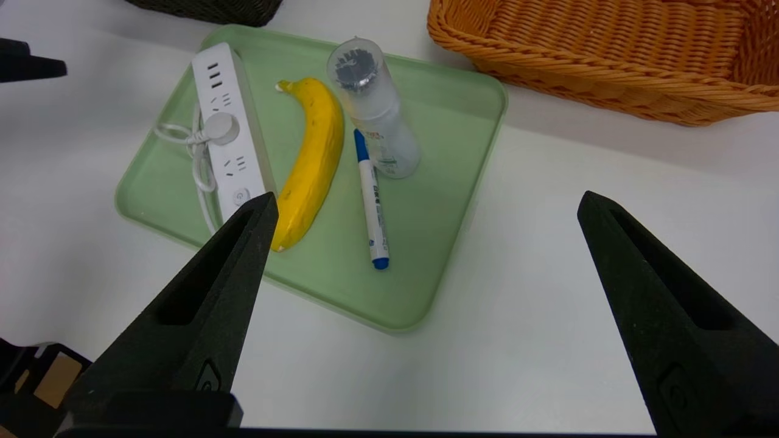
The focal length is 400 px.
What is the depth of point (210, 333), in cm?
7.5
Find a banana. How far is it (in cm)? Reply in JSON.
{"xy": [307, 186], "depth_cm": 36.8}
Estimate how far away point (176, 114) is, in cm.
47.5
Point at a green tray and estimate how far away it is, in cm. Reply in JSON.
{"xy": [453, 98], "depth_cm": 40.6}
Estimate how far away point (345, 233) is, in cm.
38.2
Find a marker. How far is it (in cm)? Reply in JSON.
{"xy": [374, 218], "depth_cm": 36.5}
